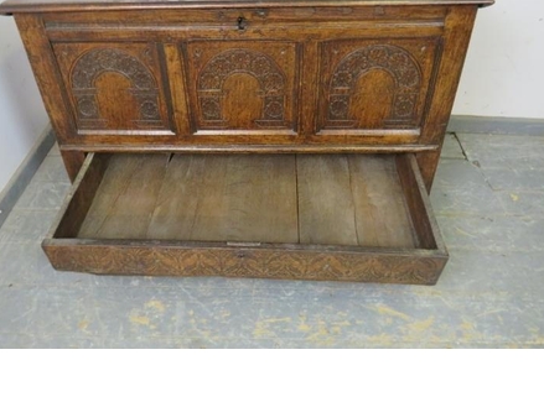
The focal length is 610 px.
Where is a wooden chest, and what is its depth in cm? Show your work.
Position in the image: (249, 110)
Endpoints: (48, 110), (450, 110)
Apparent size = 450 - 48 = 402 px
Real size ≈ 103.8 cm
Depth = focal length × real size / apparent size = 610 × 103.8 / 402 = 157.5 cm
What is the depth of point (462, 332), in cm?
151.0
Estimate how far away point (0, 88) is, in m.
1.860
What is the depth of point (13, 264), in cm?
170.5
